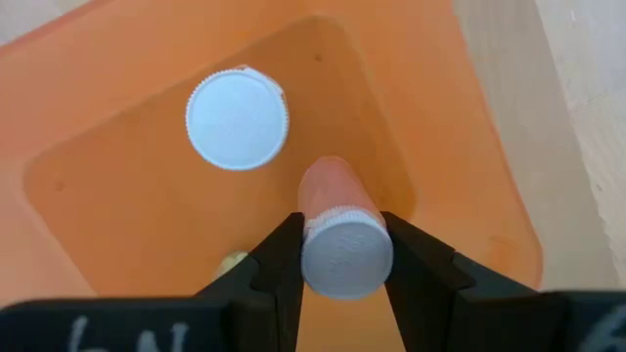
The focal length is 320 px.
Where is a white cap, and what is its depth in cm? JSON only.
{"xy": [238, 115], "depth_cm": 8.4}
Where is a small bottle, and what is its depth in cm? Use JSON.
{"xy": [348, 247], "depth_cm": 8.6}
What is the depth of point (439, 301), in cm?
6.5
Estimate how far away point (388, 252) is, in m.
0.087
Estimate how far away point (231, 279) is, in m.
0.063
